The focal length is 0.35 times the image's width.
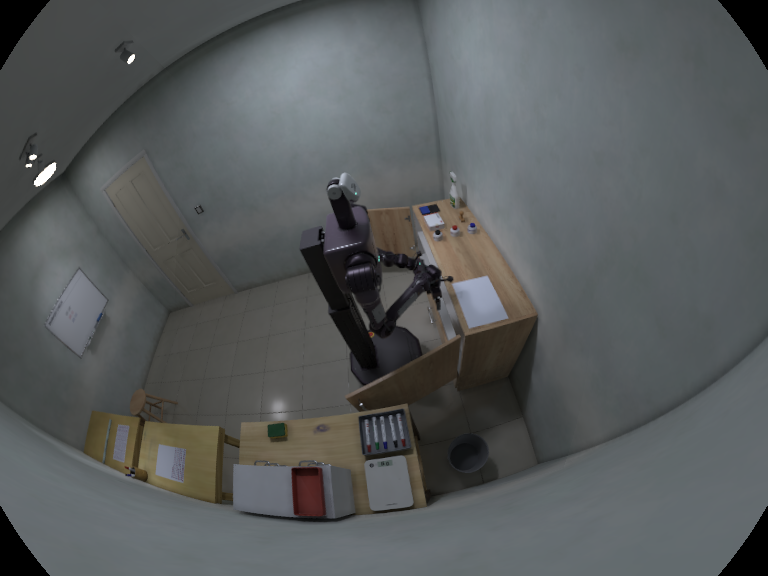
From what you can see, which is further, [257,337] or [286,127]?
[257,337]

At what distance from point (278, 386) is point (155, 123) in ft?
8.598

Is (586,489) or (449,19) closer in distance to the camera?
(586,489)

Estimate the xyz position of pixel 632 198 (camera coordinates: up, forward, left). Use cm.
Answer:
(23.4, 45.1, -65.1)

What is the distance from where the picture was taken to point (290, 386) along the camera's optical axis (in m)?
2.038

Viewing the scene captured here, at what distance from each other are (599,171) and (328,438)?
1409mm

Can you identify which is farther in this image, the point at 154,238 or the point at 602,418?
the point at 154,238

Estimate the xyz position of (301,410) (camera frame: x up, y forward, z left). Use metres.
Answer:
(-0.968, 1.881, 0.652)

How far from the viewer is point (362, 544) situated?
29.7 cm

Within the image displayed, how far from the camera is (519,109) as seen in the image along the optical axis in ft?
2.680

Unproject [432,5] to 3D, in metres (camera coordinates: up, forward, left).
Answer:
(1.813, 0.988, -0.311)

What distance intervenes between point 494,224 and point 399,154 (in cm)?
112.8

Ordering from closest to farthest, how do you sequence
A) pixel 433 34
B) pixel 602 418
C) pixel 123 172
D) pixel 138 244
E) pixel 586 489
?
pixel 586 489 < pixel 602 418 < pixel 433 34 < pixel 123 172 < pixel 138 244

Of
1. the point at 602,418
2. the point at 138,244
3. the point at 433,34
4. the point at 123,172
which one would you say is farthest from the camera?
the point at 138,244

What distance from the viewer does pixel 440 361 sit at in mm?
1268

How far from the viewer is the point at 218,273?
2735 millimetres

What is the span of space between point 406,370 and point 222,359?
2170 millimetres

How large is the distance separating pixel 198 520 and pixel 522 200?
1.607 m

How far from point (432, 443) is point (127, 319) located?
367.3 cm

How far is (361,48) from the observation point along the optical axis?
1.397 meters

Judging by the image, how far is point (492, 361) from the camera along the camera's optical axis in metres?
1.477

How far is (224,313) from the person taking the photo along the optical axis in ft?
9.176

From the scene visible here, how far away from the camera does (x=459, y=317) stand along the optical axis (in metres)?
1.260
